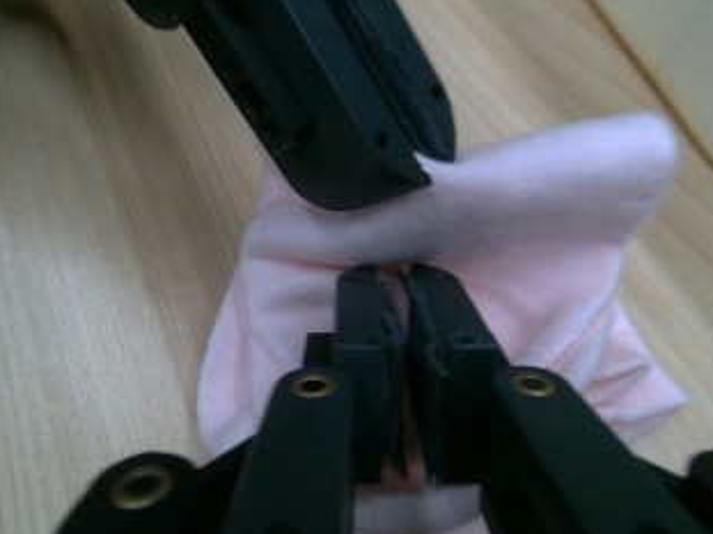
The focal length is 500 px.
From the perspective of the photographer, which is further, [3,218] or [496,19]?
[496,19]

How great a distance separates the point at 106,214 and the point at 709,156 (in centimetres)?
18.0

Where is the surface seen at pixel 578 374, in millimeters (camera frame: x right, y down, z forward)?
(46, 22, 103)

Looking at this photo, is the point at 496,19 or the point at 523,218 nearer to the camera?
the point at 523,218

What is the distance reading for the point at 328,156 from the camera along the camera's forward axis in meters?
0.080

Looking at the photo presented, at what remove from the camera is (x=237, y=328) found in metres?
0.107

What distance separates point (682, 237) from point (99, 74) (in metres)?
0.179

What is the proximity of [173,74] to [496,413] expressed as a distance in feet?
0.458

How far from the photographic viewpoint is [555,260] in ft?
0.324

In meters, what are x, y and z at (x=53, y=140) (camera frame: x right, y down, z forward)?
(-0.085, -0.035, 0.138)

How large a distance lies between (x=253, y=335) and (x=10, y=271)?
6.9 centimetres

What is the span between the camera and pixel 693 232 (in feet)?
0.473

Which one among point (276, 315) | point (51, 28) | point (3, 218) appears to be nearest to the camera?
point (276, 315)

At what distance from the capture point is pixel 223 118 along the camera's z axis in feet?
0.481

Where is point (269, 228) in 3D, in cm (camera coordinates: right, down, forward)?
(-1.7, -0.7, 9.5)

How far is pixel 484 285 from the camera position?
0.101 m

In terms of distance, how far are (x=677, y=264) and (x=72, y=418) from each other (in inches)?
6.26

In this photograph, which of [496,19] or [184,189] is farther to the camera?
[496,19]

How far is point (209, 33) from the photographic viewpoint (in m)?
0.072

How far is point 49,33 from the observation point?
0.508ft

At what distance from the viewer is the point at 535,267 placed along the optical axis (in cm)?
9.9

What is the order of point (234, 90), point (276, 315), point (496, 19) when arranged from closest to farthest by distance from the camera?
point (234, 90) → point (276, 315) → point (496, 19)

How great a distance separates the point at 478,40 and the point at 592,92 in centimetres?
4.2
